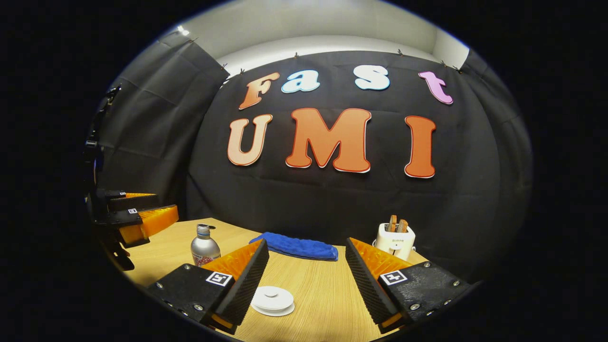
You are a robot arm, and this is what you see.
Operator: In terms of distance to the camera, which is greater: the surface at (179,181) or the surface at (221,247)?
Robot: The surface at (179,181).
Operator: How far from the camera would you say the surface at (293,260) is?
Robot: Approximately 0.459 meters.
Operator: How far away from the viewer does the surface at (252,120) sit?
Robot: Approximately 0.786 meters.
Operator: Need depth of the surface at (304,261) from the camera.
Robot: Approximately 0.456 meters.
